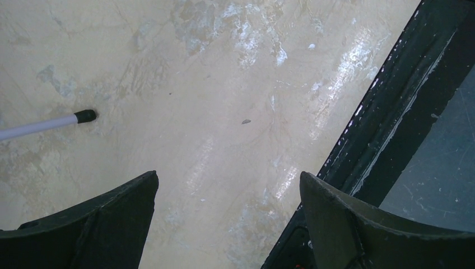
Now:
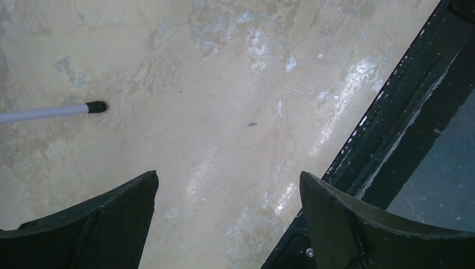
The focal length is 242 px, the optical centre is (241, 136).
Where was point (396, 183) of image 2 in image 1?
[394, 171]
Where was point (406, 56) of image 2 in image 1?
[400, 40]
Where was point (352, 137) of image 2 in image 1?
[348, 127]
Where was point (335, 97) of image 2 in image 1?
[329, 88]
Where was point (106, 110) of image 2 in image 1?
[96, 118]
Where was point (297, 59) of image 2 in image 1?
[287, 51]
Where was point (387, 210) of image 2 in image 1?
[386, 199]
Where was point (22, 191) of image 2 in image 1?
[21, 205]
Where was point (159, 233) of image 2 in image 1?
[162, 236]
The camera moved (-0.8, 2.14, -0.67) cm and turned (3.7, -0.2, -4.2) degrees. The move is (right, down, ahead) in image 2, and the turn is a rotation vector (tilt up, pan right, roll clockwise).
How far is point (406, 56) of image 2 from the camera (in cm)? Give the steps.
Match in image 1: (400, 40)
Lens distortion: small
With the camera's turn undone = (400, 40) rotated by (-3.7, 0.2, 4.2) degrees = (404, 69)
Parallax in y = 69 - 56 = 13 px
Pixels from centre = 69 - 136 = -67 px
Depth = (focal length * move down - pixels from centre * move ahead) / parallax = (242 * 2.14 - (-67) * (-0.67)) / 13 = (517.88 - 44.89) / 13 = 472.99 / 13 = 36.4 cm
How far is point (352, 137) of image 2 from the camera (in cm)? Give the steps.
Match in image 1: (348, 127)
Lens distortion: small
With the camera's turn undone = (348, 127) rotated by (-3.7, 0.2, 4.2) degrees = (349, 151)
Parallax in y = 151 - 137 = 14 px
Pixels from centre = 151 - 136 = 15 px
Depth = (focal length * move down - pixels from centre * move ahead) / parallax = (242 * 2.14 - 15 * (-0.67)) / 14 = (517.88 - (-10.05)) / 14 = 527.93 / 14 = 37.7 cm
